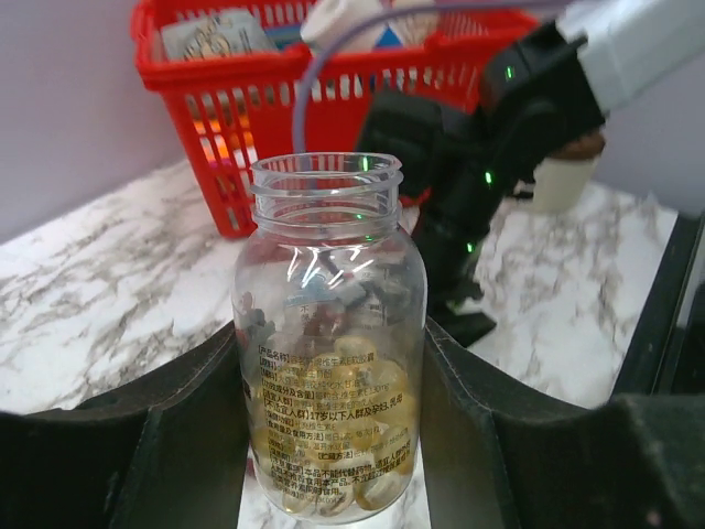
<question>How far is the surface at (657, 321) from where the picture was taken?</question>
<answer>The surface at (657, 321) sits 0.499m from the camera.</answer>
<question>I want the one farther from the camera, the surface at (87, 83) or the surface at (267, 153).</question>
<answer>Of the surface at (87, 83) and the surface at (267, 153), the more remote from the camera is the surface at (87, 83).</answer>
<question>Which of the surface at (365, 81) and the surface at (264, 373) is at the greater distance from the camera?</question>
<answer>As for the surface at (365, 81) and the surface at (264, 373), the farther away is the surface at (365, 81).</answer>
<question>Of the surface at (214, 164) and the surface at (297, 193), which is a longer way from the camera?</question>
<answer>Comparing how far the surface at (214, 164) and the surface at (297, 193) are from the camera, the farther is the surface at (214, 164).</answer>
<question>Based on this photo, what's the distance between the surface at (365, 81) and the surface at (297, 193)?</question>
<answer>Between the surface at (365, 81) and the surface at (297, 193), the distance is 0.412m.</answer>
